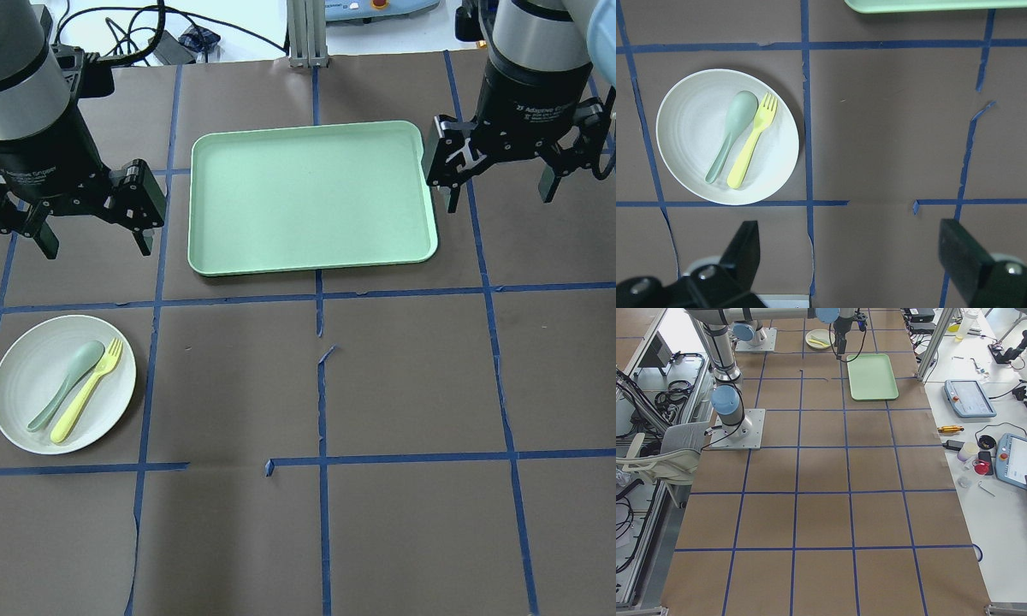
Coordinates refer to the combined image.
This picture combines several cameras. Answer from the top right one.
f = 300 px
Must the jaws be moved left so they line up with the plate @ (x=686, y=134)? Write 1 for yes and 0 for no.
1

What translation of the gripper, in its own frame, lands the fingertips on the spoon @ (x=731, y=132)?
15.1 centimeters left / 1.3 centimeters up / 26.5 centimeters forward.

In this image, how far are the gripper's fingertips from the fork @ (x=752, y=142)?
30.1 centimeters.

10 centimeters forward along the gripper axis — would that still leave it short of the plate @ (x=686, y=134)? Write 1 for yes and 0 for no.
1

